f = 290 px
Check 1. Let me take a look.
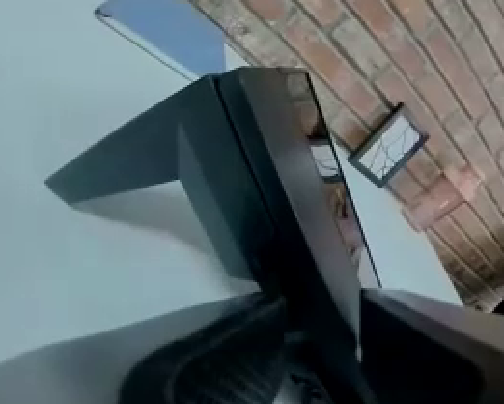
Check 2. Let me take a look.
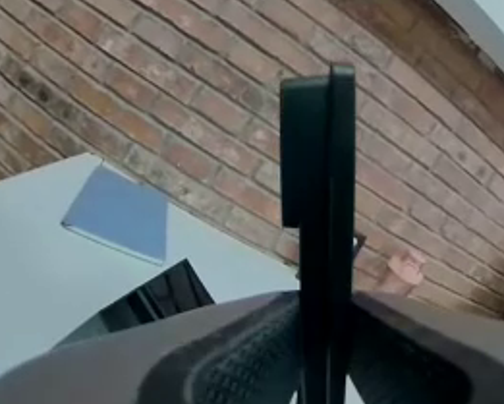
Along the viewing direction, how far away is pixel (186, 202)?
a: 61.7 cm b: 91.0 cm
a
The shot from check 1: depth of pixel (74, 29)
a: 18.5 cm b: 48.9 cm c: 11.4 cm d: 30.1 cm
a
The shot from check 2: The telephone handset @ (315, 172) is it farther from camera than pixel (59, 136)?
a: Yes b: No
b
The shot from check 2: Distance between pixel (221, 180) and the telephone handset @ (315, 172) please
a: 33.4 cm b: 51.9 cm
b
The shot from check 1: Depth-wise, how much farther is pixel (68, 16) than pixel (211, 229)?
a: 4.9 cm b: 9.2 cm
b
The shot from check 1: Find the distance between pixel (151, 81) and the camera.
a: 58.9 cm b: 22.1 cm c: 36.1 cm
b
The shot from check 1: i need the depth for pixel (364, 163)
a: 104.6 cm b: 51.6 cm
b
